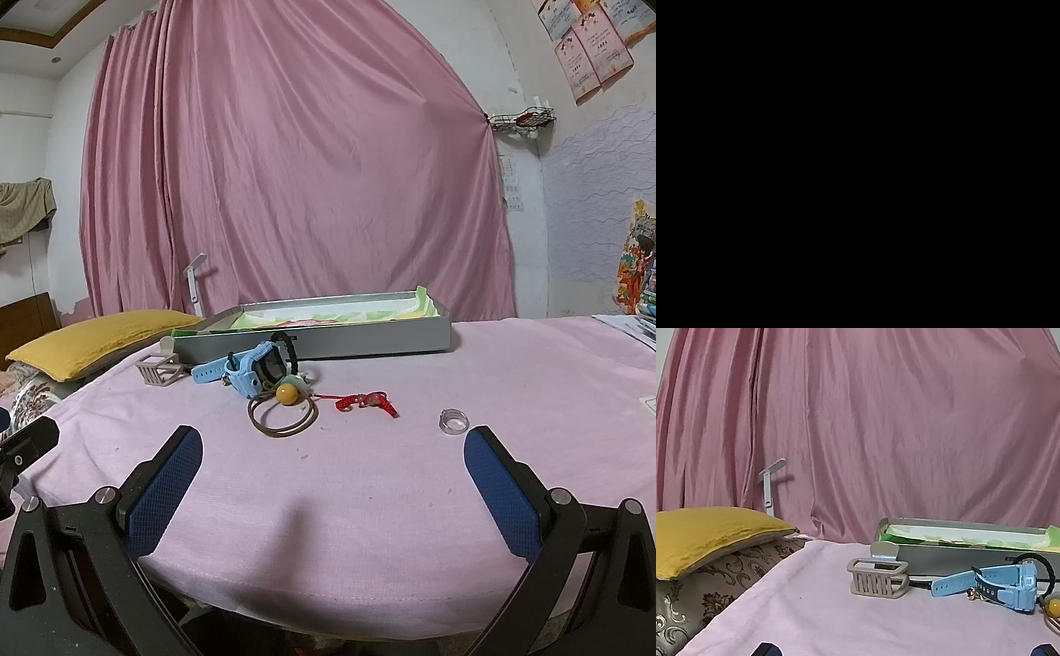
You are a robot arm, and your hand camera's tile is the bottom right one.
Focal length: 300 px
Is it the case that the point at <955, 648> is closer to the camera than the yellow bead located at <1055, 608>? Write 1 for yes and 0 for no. 1
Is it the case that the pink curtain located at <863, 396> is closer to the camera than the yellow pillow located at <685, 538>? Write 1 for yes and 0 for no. 0
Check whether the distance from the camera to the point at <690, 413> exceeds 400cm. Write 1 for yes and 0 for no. 0
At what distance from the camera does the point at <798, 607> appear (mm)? 253mm
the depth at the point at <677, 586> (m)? 0.502m
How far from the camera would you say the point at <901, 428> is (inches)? 53.9in
